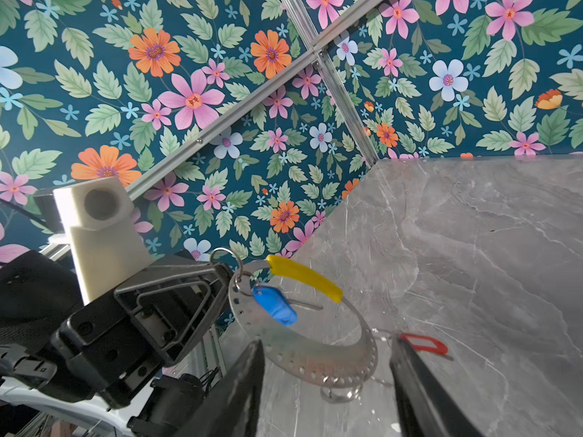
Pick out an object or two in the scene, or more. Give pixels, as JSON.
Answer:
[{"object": "keyring", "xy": [301, 356]}]

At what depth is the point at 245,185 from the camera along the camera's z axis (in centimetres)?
75.4

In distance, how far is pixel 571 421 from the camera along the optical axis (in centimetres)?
20.6

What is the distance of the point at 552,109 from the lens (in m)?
0.381

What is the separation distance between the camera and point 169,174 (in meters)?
0.678

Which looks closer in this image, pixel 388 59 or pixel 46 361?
pixel 46 361

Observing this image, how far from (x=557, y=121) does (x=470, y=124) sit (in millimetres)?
159

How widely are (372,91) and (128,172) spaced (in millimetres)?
669

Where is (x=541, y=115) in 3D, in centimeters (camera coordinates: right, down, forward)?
(47.7, -18.4, 40.1)

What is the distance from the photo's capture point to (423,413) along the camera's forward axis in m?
0.069

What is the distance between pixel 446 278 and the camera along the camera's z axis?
384mm

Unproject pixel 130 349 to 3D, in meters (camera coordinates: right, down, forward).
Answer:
(-0.103, 0.080, 0.182)

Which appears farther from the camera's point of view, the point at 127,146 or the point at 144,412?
the point at 127,146

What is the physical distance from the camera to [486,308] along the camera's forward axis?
0.316 meters

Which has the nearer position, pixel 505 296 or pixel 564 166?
pixel 505 296

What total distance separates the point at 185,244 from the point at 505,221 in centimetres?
73.9

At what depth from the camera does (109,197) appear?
19.9cm

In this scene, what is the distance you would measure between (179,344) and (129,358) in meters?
0.031
